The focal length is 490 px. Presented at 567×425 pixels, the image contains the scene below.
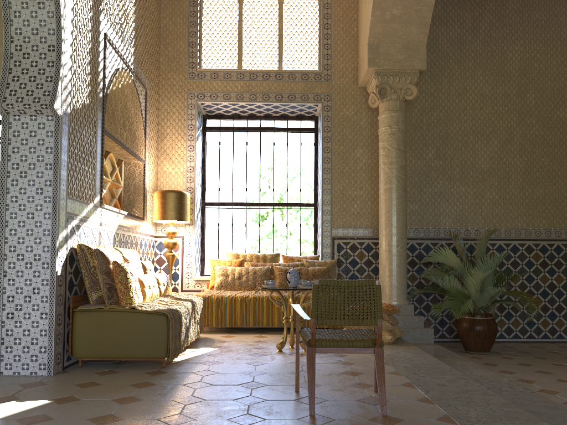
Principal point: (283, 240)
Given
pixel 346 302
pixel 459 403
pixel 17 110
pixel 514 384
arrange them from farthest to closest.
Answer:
pixel 514 384, pixel 17 110, pixel 459 403, pixel 346 302

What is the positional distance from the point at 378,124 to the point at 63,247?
748cm

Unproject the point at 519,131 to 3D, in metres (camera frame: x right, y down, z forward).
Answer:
(5.36, -2.45, 11.14)

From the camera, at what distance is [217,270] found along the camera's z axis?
10147 millimetres

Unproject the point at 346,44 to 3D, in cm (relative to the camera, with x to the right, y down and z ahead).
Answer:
(144, -445, 1115)

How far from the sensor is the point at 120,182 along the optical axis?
9152 millimetres

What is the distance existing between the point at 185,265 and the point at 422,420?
7.47 m

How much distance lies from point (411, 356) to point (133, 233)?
211 inches

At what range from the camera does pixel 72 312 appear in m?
6.20

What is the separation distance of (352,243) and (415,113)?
330 centimetres

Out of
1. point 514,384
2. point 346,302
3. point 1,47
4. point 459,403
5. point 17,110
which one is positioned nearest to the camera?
point 346,302

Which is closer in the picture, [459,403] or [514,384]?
[459,403]

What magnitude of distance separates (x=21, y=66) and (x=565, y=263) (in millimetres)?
11068

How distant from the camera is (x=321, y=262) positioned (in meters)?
10.5

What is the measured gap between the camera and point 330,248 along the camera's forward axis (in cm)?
1092

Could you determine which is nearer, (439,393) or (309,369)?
(309,369)

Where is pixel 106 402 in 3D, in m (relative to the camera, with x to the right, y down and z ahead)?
(-1.70, 1.57, 4.71)

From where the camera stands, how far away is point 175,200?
32.1 feet

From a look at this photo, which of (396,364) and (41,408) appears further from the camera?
(396,364)

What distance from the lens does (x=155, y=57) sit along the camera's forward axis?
10655 mm

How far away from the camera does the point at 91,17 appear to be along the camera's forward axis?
6920 mm

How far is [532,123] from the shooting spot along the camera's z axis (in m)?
11.1

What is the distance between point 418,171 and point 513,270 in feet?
10.0
